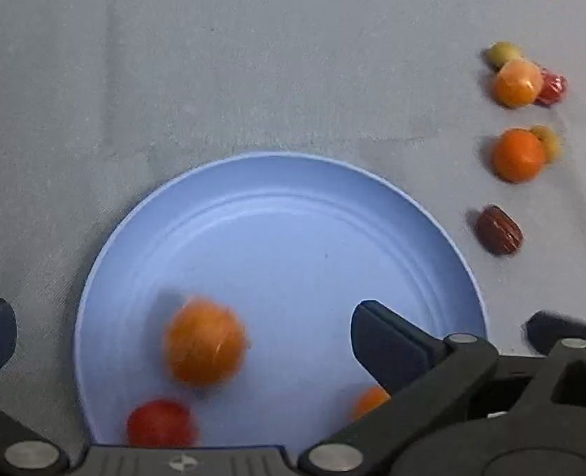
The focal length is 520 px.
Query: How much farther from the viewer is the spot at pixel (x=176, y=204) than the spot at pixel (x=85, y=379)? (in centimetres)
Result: 5.0 cm behind.
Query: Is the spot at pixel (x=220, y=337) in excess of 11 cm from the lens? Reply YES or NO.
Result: YES
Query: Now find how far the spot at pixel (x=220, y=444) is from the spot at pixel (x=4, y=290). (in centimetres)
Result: They're about 13.1 cm apart.
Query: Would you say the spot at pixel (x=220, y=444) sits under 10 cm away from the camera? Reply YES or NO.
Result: NO
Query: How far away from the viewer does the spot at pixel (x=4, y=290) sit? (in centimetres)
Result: Around 23.1 cm.
